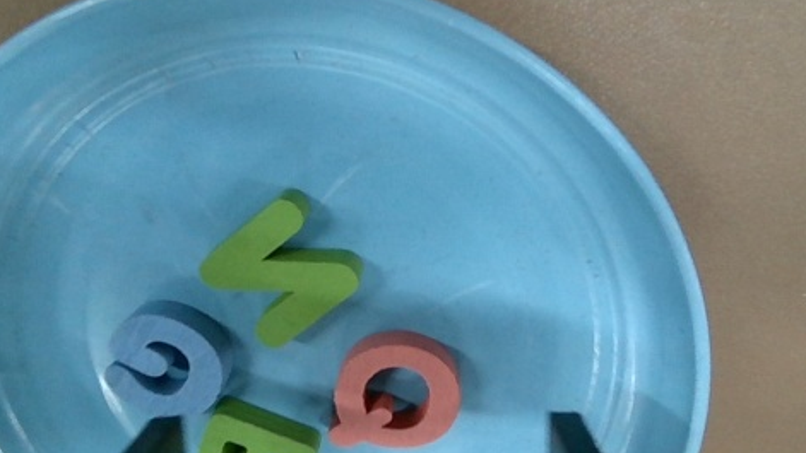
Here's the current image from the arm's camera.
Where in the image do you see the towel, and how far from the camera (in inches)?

Not visible

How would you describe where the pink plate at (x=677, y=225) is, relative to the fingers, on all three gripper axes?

Not in this picture

